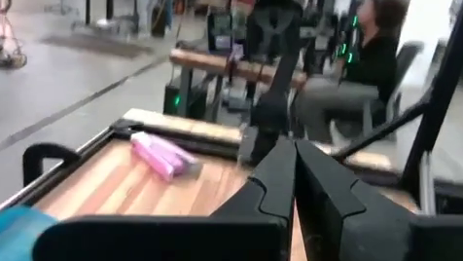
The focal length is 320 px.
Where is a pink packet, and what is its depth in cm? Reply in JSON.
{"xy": [160, 156], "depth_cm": 67.8}
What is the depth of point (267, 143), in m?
0.761
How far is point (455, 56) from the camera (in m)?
0.664
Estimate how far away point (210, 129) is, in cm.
89.5
